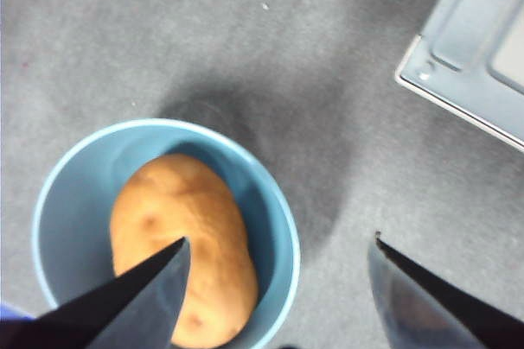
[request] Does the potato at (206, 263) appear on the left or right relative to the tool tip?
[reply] Left.
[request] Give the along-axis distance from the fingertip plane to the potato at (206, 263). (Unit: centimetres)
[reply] 2.2 cm.
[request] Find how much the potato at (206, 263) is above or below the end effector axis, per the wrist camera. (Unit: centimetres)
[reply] Down 2.2 cm.
